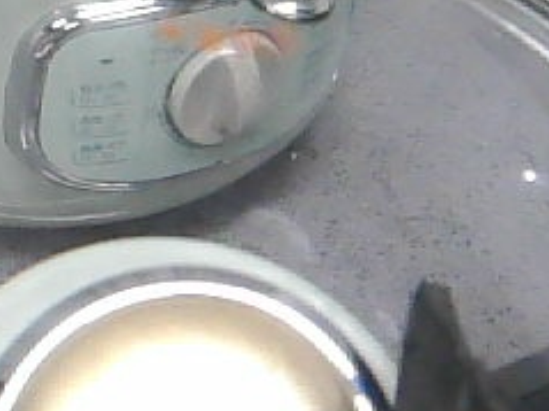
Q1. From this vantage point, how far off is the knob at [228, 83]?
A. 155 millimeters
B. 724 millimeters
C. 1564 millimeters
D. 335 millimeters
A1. D.

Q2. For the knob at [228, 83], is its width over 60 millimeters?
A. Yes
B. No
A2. B.

